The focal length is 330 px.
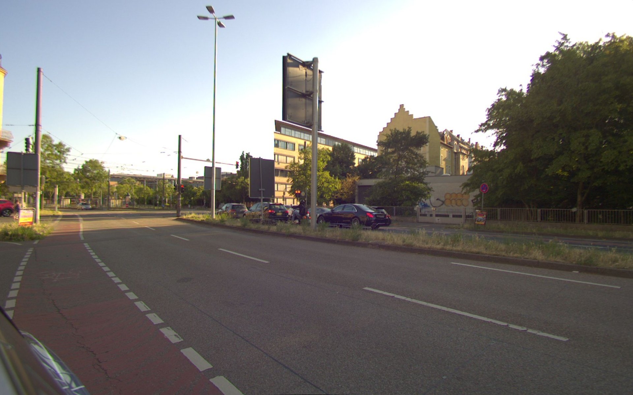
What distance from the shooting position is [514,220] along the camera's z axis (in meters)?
26.6

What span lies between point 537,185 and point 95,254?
82.2 ft

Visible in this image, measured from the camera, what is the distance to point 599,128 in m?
21.0

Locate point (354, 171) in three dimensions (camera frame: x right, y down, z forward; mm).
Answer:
(7404, -4158, 56122)

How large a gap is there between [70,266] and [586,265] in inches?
451

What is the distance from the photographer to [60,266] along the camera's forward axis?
7895mm

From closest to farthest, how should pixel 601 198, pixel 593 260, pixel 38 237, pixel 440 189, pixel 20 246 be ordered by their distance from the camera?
pixel 593 260 → pixel 20 246 → pixel 38 237 → pixel 601 198 → pixel 440 189

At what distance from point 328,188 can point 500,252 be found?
34.1 meters

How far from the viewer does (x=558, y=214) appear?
28.6m

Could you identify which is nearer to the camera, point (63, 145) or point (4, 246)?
point (4, 246)

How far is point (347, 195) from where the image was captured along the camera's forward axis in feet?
152

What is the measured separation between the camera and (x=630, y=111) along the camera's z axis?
20.4 metres

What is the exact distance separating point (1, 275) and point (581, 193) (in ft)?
89.8

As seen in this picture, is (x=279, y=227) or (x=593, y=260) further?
(x=279, y=227)

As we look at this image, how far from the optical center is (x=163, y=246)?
11275 millimetres

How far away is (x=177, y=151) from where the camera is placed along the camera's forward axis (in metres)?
32.8

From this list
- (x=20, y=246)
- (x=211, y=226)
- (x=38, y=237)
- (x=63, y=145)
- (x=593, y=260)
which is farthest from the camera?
(x=63, y=145)

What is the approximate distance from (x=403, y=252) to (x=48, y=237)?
52.4 feet

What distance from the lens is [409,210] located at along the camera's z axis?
2956 cm

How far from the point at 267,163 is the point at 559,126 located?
18127mm

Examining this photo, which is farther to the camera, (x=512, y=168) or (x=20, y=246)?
(x=512, y=168)

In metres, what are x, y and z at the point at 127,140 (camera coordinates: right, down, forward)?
(-19.14, -5.66, 34.21)

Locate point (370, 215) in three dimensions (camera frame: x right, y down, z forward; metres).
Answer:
(3.36, 1.04, 18.69)
